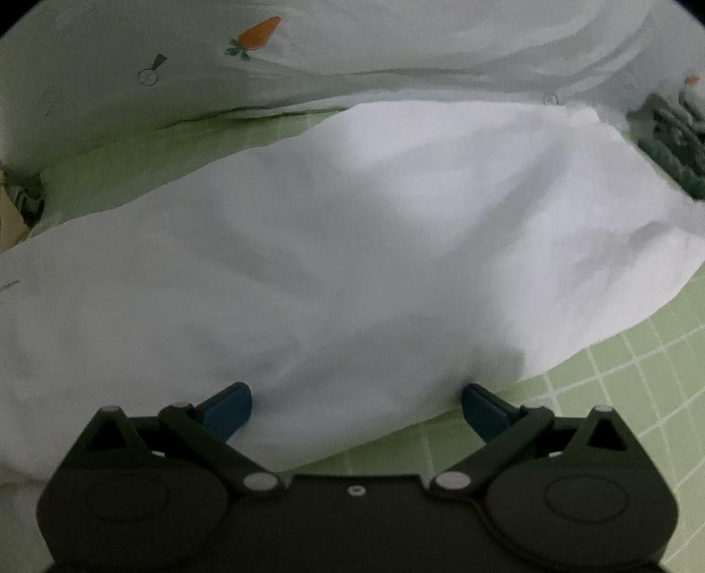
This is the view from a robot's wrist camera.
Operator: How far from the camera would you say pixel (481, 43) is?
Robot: Looks like 288 millimetres.
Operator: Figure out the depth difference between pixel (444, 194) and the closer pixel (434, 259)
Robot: Close to 42 millimetres.
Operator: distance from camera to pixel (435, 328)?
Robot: It's about 176 millimetres away.
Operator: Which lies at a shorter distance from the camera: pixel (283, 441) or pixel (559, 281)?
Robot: Should be pixel (283, 441).
